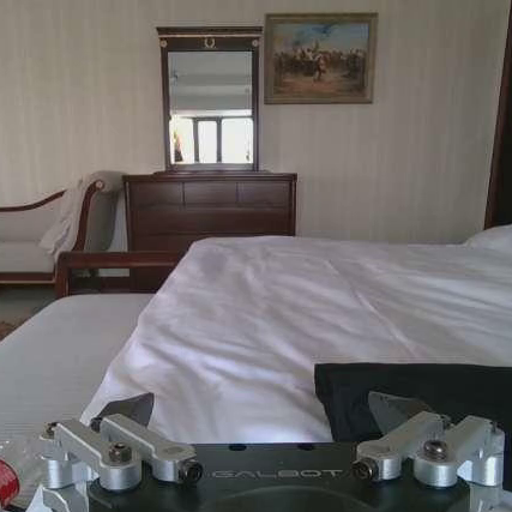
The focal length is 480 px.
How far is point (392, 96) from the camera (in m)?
3.49
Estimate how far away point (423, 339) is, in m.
0.69
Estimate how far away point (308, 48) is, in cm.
338.3
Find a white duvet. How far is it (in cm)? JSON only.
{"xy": [226, 347], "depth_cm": 66.7}
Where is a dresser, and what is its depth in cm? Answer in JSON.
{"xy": [175, 209], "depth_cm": 320.2}
